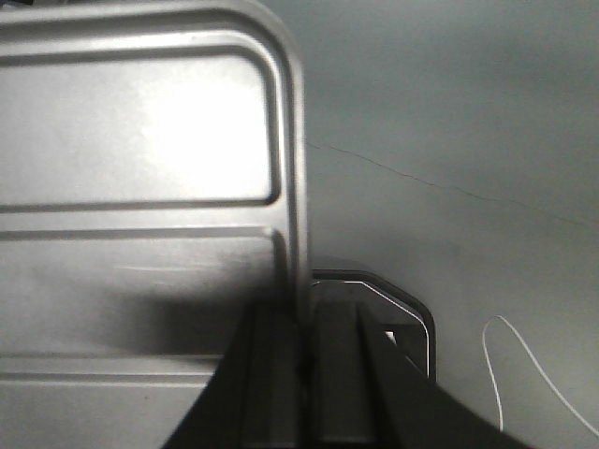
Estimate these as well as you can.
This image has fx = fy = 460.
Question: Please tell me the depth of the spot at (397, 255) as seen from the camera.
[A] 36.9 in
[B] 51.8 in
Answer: [A]

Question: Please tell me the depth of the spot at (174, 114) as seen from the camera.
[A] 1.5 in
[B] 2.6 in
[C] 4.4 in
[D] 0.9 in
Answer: [C]

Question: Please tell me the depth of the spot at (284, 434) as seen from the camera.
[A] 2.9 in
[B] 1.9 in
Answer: [A]

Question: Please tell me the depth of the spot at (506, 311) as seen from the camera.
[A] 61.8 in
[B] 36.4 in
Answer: [B]

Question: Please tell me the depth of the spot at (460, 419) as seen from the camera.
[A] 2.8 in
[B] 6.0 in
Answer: [A]

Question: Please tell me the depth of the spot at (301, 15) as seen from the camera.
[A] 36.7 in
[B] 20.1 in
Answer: [A]

